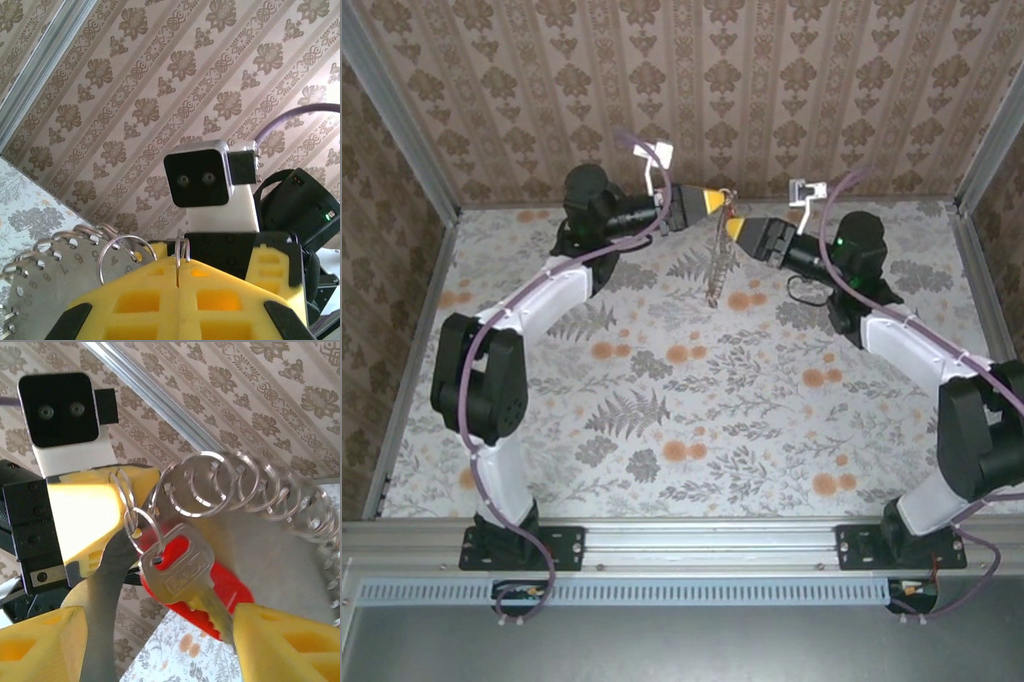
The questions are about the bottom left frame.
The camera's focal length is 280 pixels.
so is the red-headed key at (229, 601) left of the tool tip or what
No.
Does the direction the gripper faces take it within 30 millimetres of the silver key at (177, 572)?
Yes.
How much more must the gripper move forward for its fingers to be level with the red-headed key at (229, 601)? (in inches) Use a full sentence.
Ignoring sideways offset, the red-headed key at (229, 601) is ahead of the fingertips along the approach axis by 0.3 inches.
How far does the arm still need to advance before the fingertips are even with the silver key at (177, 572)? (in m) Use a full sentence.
The approach-axis offset between the TCP and the silver key at (177, 572) is 0.007 metres.
